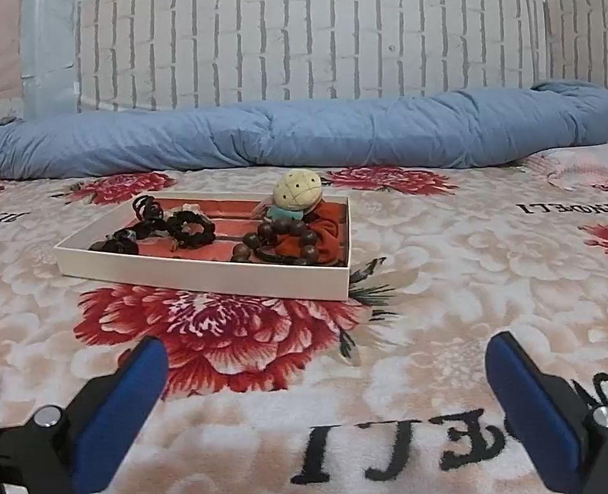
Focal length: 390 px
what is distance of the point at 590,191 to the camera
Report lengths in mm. 693 millimeters
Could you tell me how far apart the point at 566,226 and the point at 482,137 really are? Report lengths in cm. 43.6 centimeters
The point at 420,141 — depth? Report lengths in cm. 87.4 centimeters
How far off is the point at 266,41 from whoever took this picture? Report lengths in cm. 119.0 centimeters
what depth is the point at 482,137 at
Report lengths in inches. 33.7 inches
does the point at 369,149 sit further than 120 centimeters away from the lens Nope
